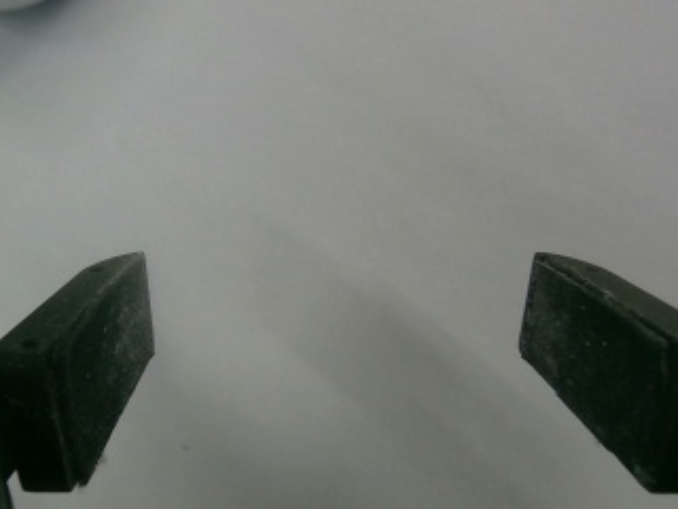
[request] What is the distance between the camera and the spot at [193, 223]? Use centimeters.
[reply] approximately 14.8 centimetres
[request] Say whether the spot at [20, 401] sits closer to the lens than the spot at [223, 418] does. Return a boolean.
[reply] true
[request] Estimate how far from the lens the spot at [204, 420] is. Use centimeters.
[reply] approximately 13.0 centimetres
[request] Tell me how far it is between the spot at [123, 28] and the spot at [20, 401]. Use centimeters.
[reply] approximately 16.1 centimetres
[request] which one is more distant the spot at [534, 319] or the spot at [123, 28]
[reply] the spot at [123, 28]
